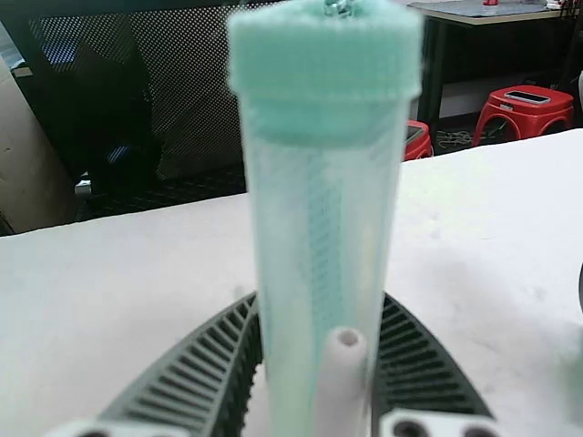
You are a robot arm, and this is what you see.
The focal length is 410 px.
Tell me the distance from the viewpoint to the spot at pixel (457, 95).
2.229 metres
What's the range from the camera to the spot at pixel (57, 106)?
0.548 metres
The spot at pixel (446, 115) farther than the spot at pixel (196, 296) by?
1.954 metres
Is the spot at pixel (439, 66) nearer to the point the photo was taken from than the spot at pixel (121, 97)?
no
